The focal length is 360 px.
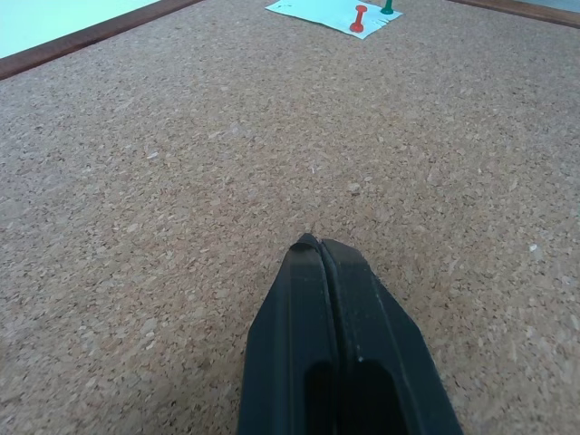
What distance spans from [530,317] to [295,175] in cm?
8.1

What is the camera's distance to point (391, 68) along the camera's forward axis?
0.177 m

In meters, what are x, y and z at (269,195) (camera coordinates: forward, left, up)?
(0.120, 0.007, 0.008)

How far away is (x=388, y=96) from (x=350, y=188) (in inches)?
2.49

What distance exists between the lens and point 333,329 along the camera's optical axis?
6.5 cm

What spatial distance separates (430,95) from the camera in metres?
0.161

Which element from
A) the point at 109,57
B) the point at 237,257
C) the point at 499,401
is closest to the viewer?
the point at 499,401

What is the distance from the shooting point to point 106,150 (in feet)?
0.447

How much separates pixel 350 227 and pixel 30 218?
103 millimetres

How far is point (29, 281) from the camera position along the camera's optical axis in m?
0.099

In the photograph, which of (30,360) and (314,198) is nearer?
(30,360)

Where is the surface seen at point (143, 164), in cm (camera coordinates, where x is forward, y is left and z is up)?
(13.1, 5.4, 2.0)

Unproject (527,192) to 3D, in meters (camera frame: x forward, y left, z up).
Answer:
(0.121, -0.082, 0.009)

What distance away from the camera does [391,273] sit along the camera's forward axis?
0.330 ft

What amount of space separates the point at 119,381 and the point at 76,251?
4.4cm

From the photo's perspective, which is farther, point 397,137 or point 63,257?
point 397,137

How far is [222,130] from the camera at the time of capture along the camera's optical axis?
0.472 ft

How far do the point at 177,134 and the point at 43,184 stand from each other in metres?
0.050

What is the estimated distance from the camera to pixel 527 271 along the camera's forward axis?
0.332 feet

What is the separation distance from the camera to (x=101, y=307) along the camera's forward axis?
9.4 centimetres

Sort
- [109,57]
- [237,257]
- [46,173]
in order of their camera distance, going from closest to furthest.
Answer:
[237,257] < [46,173] < [109,57]

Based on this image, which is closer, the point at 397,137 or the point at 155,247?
the point at 155,247

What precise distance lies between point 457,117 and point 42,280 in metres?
0.161
